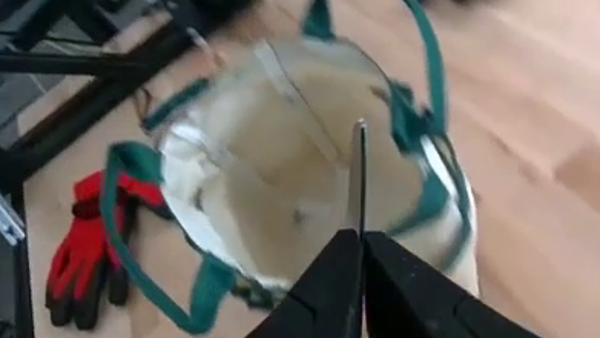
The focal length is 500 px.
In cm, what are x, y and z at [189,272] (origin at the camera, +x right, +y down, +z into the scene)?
(-9.9, 9.3, 45.5)

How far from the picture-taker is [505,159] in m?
0.370

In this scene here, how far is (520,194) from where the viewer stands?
348 mm

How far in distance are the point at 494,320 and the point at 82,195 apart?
55.5 centimetres

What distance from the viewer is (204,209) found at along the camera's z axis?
0.313 meters

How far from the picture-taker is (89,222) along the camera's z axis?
0.542 m

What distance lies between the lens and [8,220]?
63.1cm

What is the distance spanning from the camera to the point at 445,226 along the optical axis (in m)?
0.225

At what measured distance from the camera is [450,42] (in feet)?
1.529

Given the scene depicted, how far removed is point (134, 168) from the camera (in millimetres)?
309

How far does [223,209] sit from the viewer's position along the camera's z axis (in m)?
0.322

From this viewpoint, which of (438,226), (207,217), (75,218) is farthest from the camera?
(75,218)

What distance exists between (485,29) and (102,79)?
525 mm

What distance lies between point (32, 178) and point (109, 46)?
23.5 centimetres

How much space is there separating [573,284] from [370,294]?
0.265m

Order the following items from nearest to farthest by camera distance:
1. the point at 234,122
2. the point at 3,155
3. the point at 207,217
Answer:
1. the point at 207,217
2. the point at 234,122
3. the point at 3,155

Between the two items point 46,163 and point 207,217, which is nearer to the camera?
point 207,217

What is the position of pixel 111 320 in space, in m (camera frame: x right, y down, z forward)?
(-0.173, 0.139, 0.466)

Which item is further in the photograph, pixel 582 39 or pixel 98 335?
pixel 98 335

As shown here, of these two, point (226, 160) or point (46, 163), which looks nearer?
point (226, 160)

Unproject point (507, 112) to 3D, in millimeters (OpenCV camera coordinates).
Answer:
(166, -45, 392)

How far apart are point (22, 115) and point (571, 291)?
0.775 metres
